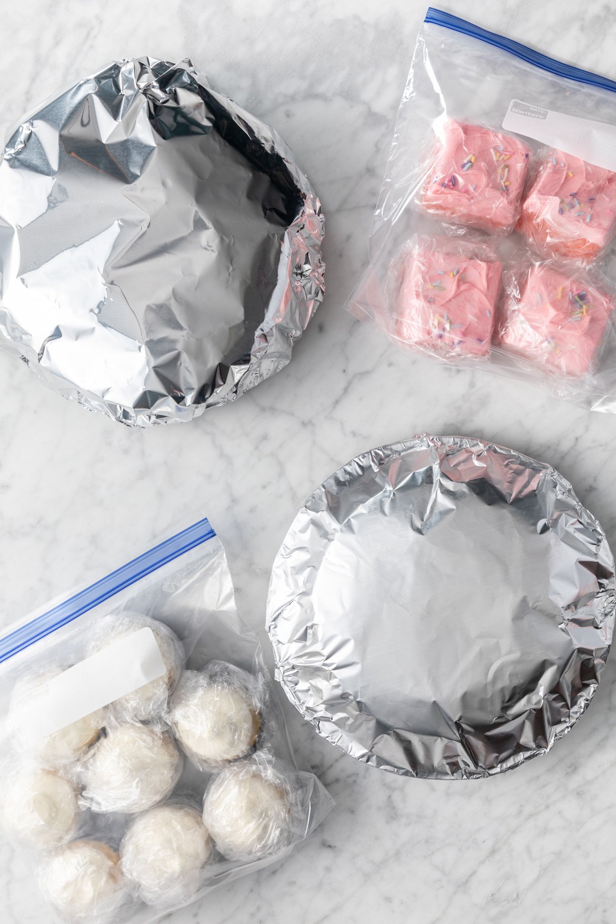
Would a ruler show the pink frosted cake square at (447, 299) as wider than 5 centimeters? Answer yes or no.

Yes

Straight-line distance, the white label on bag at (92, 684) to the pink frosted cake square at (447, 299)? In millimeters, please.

358 millimeters

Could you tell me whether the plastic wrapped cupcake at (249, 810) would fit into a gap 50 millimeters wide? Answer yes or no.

No

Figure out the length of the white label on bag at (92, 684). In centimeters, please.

10.6 centimeters

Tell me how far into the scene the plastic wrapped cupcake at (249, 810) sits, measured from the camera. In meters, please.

0.567 meters

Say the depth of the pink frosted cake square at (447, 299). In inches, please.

23.5 inches

